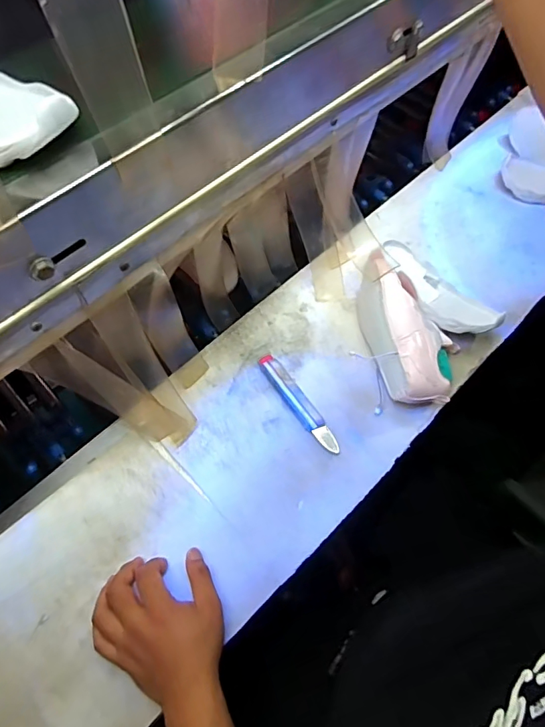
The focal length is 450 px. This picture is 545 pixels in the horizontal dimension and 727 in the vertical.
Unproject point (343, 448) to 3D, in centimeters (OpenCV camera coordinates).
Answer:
(9.1, 11.0, 58.6)

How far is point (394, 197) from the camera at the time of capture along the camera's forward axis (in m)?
0.807

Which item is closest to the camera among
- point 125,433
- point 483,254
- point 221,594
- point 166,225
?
point 166,225

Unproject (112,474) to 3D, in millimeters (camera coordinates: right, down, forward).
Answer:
(-204, 142, 579)

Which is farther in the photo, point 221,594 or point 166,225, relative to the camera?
point 221,594

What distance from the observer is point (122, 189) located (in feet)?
1.290

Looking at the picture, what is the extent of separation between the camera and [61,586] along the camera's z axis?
51.9 centimetres

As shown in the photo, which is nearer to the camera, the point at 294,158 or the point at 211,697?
the point at 211,697

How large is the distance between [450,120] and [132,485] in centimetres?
77.0

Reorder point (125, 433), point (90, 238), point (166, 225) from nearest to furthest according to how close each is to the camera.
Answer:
point (90, 238) → point (166, 225) → point (125, 433)

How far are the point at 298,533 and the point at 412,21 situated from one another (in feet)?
2.028

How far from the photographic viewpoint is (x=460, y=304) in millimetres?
644

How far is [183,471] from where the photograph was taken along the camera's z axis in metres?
0.581

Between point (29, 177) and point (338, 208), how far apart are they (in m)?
0.413

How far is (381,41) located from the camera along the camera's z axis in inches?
20.43

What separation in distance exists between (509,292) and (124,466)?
0.623m

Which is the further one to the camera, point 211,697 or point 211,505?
point 211,505

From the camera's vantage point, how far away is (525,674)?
0.272 meters

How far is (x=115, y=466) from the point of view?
58.4 centimetres

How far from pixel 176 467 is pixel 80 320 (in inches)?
9.11

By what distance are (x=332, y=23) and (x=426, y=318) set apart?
361mm

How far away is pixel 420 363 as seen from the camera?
0.574m

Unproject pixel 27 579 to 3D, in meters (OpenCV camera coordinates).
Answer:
(-0.283, 0.249, 0.523)
